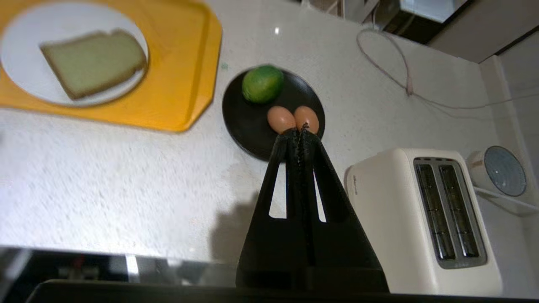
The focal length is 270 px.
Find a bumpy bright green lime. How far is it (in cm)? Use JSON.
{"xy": [262, 84], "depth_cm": 46.6}
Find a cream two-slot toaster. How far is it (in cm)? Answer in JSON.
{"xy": [425, 218], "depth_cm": 35.4}
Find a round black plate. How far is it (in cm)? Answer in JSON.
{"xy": [248, 126], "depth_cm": 49.4}
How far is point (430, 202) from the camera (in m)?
0.368
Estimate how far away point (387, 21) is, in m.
1.866
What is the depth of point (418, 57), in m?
0.724
